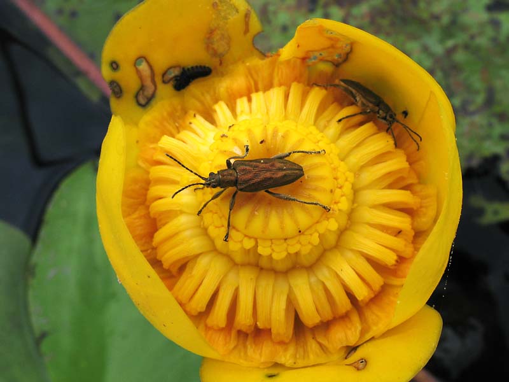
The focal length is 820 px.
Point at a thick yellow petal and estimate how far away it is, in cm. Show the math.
Position in the image: (422, 118)
Edge pixels: (353, 27), (447, 261)
Size in pixels = √((447 - 353)² + (261 - 27)²) = 252 px
Actual size ≈ 2.7 cm
Depth = focal length · actual size / size in pixels = 820 · 2.7 / 252 = 8.8 cm
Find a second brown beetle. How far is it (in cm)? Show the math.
Position in the image: (372, 107)
Edge pixels: (313, 84), (422, 140)
Size in pixels = √((422 - 313)² + (140 - 84)²) = 123 px
Actual size ≈ 1.4 cm
Depth = focal length · actual size / size in pixels = 820 · 1.4 / 123 = 9.3 cm
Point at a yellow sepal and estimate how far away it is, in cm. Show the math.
Position in the image: (131, 253)
Edge pixels: (112, 118), (190, 351)
Size in pixels = √((190 - 112)² + (351 - 118)²) = 246 px
Actual size ≈ 2.4 cm
Depth = focal length · actual size / size in pixels = 820 · 2.4 / 246 = 8.0 cm
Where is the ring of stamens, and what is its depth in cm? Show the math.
Position in the image: (281, 238)
Edge pixels: (146, 197), (413, 253)
Size in pixels = √((413 - 146)² + (253 - 197)²) = 273 px
Actual size ≈ 3.0 cm
Depth = focal length · actual size / size in pixels = 820 · 3.0 / 273 = 9.0 cm
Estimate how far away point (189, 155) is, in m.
0.094
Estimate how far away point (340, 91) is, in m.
0.097
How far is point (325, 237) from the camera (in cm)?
8.8
